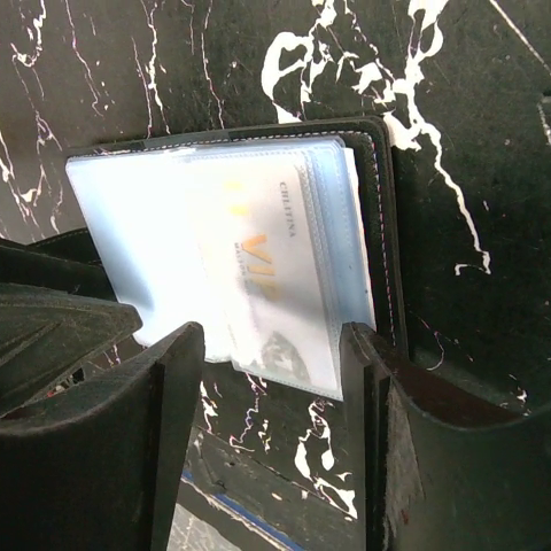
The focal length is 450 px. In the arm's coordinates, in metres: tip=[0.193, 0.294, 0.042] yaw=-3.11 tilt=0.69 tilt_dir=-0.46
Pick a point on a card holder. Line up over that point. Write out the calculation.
Card holder: at (359, 137)
Spot straight below the gripper: (295, 310)
Offset right in the image ~ 0.015 m
Offset up in the image ~ 0.062 m
Image right, in the arm's axes = (cos(yaw), sin(yaw)) = (cos(-3.11), sin(-3.11)) = (-1.000, -0.032)
Image up, in the arm's axes = (-sin(yaw), cos(yaw)) = (0.032, -1.000)
Move = offset right * image right + offset up * image up = 0.015 * (-1.000, -0.032) + 0.062 * (0.032, -1.000) = (-0.013, -0.062) m
Goal = tip + move = (0.193, 0.294) + (-0.013, -0.062) = (0.180, 0.232) m
Length of the move = sqrt((-0.013)**2 + (-0.062)**2) = 0.063 m
Lined up before moving (within 0.02 m)? 0.063 >= 0.02, so no
